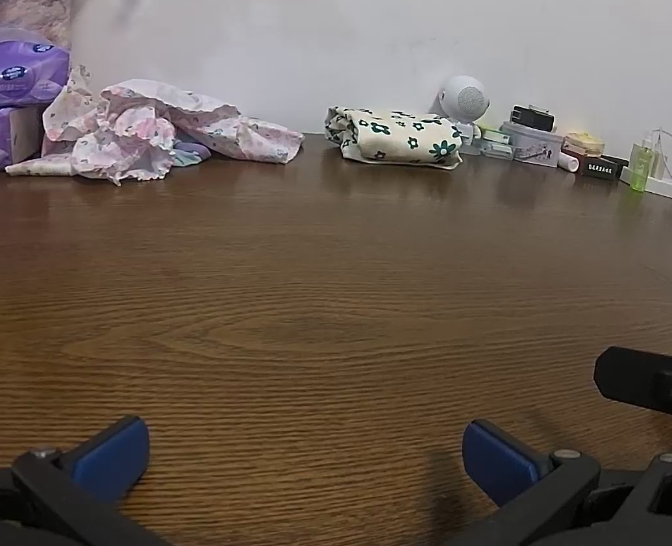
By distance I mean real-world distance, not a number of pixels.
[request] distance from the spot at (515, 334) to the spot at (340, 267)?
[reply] 114 millimetres
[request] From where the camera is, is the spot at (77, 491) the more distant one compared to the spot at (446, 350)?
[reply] No
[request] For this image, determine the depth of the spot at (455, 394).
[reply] 199 millimetres
